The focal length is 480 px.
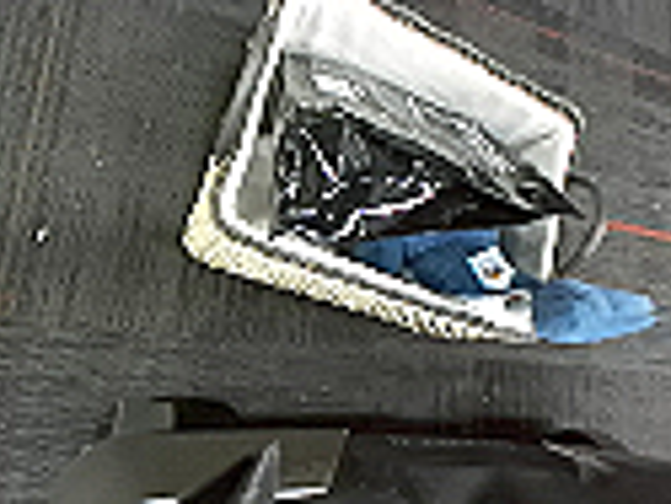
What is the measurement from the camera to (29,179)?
20.25 inches

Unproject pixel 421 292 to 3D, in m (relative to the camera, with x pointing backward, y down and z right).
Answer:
(-0.475, 0.040, 0.085)

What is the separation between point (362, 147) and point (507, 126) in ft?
1.071

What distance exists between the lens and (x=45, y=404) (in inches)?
19.22

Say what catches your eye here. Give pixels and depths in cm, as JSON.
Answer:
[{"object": "crumpled black bag", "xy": [362, 174], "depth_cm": 38.5}, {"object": "blue cloth", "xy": [593, 313], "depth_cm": 39.2}, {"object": "basket", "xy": [297, 270], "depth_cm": 47.9}, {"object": "floor", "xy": [40, 174], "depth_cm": 51.9}]

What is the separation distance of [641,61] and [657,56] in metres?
0.052

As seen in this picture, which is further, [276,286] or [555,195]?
[276,286]

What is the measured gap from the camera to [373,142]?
380mm

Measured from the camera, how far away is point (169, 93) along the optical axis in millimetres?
584

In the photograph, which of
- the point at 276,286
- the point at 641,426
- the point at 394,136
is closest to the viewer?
the point at 394,136

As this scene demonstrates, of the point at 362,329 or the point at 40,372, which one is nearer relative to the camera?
the point at 40,372

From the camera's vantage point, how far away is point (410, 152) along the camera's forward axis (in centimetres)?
38.1

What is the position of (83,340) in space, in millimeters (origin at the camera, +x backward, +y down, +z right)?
(-510, 95, -269)

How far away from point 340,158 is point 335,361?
0.321 meters

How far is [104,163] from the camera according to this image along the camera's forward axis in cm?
54.5

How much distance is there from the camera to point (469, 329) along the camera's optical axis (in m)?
0.536

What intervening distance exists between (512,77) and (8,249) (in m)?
0.579

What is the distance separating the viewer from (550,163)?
590mm
